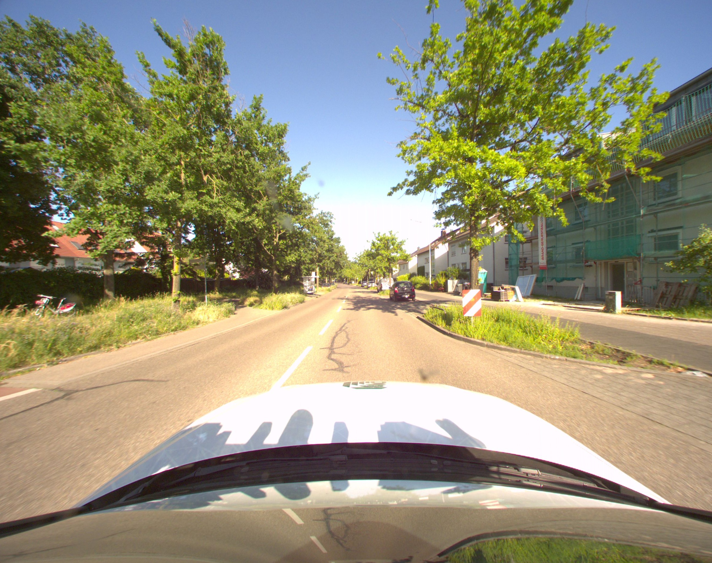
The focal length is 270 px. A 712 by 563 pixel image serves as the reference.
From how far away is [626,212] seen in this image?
47.4 ft

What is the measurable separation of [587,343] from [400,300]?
14718 millimetres

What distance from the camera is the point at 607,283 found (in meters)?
15.5

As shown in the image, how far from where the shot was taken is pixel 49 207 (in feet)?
49.9

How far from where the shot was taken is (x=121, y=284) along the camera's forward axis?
2132 cm

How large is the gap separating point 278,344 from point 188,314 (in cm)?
565

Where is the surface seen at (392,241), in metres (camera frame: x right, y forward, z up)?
(3.56, 29.79, 4.24)

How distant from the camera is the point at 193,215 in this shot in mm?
9407

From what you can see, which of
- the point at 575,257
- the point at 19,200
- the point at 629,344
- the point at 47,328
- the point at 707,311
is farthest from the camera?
the point at 575,257

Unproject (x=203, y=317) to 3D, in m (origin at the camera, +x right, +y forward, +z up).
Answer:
(-6.65, 11.27, -1.56)

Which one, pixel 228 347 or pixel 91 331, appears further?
pixel 91 331

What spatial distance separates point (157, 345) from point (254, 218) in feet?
24.1

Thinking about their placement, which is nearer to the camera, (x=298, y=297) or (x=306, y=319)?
(x=306, y=319)

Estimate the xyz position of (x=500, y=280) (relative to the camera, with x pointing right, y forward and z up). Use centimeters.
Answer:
(1460, 2779, -5)

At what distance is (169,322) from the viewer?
934cm

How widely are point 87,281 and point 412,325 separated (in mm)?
23178

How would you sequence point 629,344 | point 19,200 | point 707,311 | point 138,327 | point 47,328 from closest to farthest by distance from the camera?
point 629,344
point 47,328
point 138,327
point 707,311
point 19,200

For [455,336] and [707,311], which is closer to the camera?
[455,336]

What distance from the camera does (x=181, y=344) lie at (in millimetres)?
7292

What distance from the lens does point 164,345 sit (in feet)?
22.9

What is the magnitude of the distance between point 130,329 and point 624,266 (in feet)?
74.3

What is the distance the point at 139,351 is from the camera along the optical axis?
657 cm

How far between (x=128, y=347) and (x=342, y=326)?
19.2 ft
